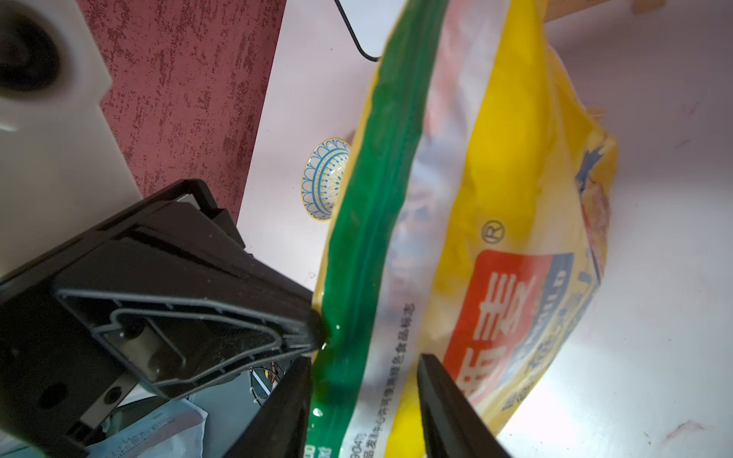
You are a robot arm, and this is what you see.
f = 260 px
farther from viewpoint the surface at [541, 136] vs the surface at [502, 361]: surface at [502, 361]
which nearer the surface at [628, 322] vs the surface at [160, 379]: surface at [160, 379]
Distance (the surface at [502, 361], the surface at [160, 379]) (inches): 5.5
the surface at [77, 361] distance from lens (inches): 3.9
